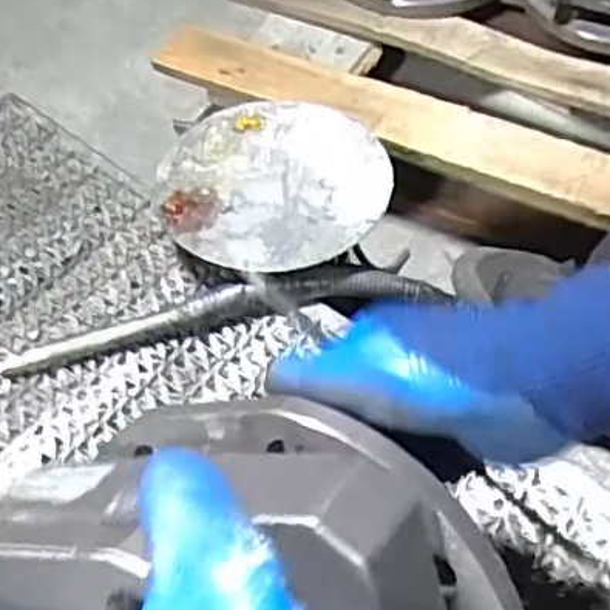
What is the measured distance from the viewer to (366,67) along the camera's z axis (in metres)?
0.87

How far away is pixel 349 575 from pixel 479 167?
568 millimetres

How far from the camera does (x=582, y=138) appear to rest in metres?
0.98

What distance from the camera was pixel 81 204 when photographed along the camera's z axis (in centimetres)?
66.9

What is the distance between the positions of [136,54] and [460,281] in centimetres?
52.6

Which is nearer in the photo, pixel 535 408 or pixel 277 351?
pixel 535 408

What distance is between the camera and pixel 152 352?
23.14 inches

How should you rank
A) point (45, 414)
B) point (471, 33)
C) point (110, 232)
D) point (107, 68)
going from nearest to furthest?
point (45, 414), point (110, 232), point (471, 33), point (107, 68)

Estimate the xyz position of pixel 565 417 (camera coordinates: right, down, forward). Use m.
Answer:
(0.094, 0.041, 0.310)

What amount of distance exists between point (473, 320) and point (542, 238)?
0.56 m

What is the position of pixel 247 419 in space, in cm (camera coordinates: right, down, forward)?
(-2.2, 4.5, 33.7)

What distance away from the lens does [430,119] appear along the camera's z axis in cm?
79.3

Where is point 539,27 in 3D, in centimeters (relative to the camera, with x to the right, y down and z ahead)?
(23.7, -28.1, 86.6)

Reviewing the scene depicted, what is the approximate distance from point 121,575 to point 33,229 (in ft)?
1.50

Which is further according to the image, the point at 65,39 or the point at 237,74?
the point at 65,39

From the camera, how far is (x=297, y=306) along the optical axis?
1.945 ft

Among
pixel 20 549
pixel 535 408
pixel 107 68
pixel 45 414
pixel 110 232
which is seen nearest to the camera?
pixel 20 549

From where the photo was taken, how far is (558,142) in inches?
30.38

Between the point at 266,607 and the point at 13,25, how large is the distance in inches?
41.75

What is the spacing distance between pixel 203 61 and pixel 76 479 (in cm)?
59.7

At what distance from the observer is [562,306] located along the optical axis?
0.31 metres

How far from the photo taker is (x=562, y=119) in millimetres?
944

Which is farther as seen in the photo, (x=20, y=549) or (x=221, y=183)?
(x=221, y=183)
